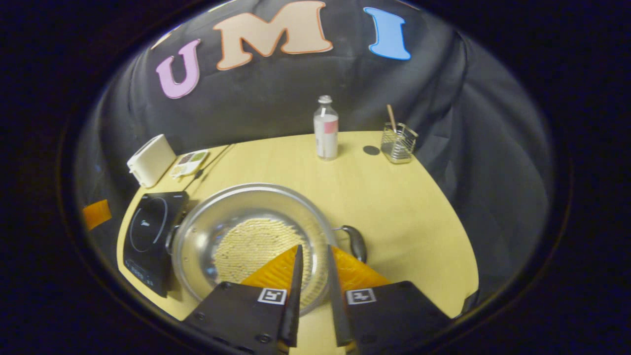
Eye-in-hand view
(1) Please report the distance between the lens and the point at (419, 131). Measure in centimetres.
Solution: 55.3 centimetres.
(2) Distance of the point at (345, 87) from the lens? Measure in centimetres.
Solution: 42.6 centimetres.
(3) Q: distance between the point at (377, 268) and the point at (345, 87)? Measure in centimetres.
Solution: 55.7 centimetres.
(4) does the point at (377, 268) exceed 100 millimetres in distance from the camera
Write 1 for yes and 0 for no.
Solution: 1
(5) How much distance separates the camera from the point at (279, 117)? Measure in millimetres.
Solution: 506 millimetres.
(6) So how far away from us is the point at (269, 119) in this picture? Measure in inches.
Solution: 20.0 inches.
